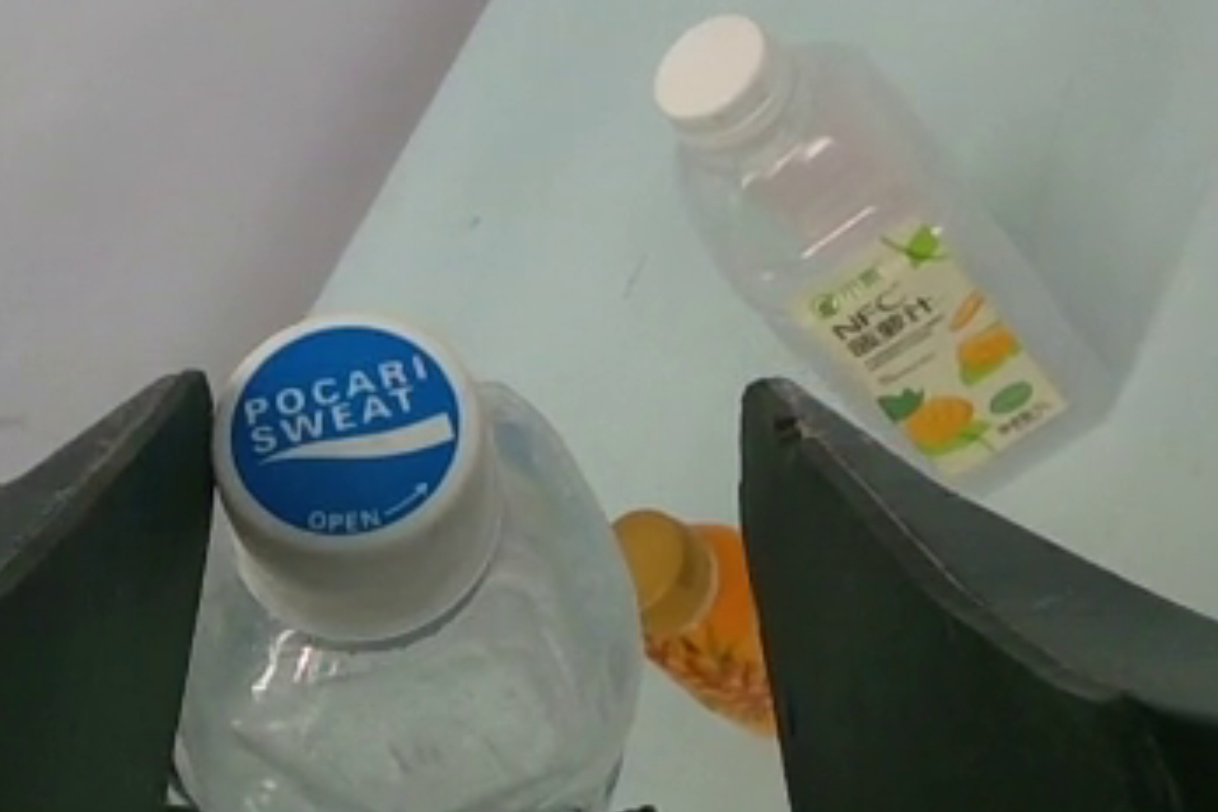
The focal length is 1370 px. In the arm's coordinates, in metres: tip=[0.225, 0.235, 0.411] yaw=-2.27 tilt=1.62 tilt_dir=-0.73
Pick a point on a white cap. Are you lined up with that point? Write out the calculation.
White cap: pixel (348, 428)
Where the gripper would land if lowered vertically: (473, 409)
Gap right in the picture ≈ -0.007 m
Gap up in the picture ≈ -0.006 m
Picture right, in the arm's axes = (cos(yaw), sin(yaw)) = (cos(-2.27), sin(-2.27)) = (-0.644, -0.765)
Picture up, in the arm's axes = (-sin(yaw), cos(yaw)) = (0.765, -0.644)
Move = gap right * picture right + gap up * picture up = -0.007 * (-0.644, -0.765) + (-0.006) * (0.765, -0.644) = (0.000, 0.009) m
New position = tip + move = (0.225, 0.235) + (0.000, 0.009) = (0.225, 0.244) m
Distance to move = sqrt(0.000^2 + 0.009^2) = 0.009 m
Lined up (within 0.02 m)? 0.009 < 0.02, so yes
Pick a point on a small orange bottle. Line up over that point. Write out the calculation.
Small orange bottle: pixel (691, 568)
Where the gripper would land if lowered vertically: (473, 409)
Gap right in the picture ≈ -0.130 m (measured in the arm's xy plane; from this camera angle, the point appears right of the landing spot)
Gap up in the picture ≈ 0.150 m (measured in the arm's xy plane; from this camera angle, the point appears below the landing spot)
Picture right, in the arm's axes = (cos(yaw), sin(yaw)) = (cos(-2.27), sin(-2.27)) = (-0.644, -0.765)
Picture up, in the arm's axes = (-sin(yaw), cos(yaw)) = (0.765, -0.644)
Move = gap right * picture right + gap up * picture up = -0.130 * (-0.644, -0.765) + 0.150 * (0.765, -0.644) = (0.198, 0.003) m
New position = tip + move = (0.225, 0.235) + (0.198, 0.003) = (0.423, 0.238) m
Distance to move = sqrt(0.198^2 + 0.003^2) = 0.198 m
Lined up before the move (within 0.02 m)? 0.198 >= 0.02, so no
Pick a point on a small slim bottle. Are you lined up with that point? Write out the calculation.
Small slim bottle: pixel (831, 211)
Where the gripper would land if lowered vertically: (473, 409)
Gap right in the picture ≈ -0.028 m (measured in the arm's xy plane; from this camera angle, the point appears right of the landing spot)
Gap up in the picture ≈ 0.205 m
Picture right, in the arm's axes = (cos(yaw), sin(yaw)) = (cos(-2.27), sin(-2.27)) = (-0.644, -0.765)
Picture up, in the arm's axes = (-sin(yaw), cos(yaw)) = (0.765, -0.644)
Move = gap right * picture right + gap up * picture up = -0.028 * (-0.644, -0.765) + 0.205 * (0.765, -0.644) = (0.175, -0.111) m
New position = tip + move = (0.225, 0.235) + (0.175, -0.111) = (0.400, 0.124) m
Distance to move = sqrt(0.175^2 + (-0.111)^2) = 0.207 m
Lined up (within 0.02 m)? 0.207 >= 0.02, so no
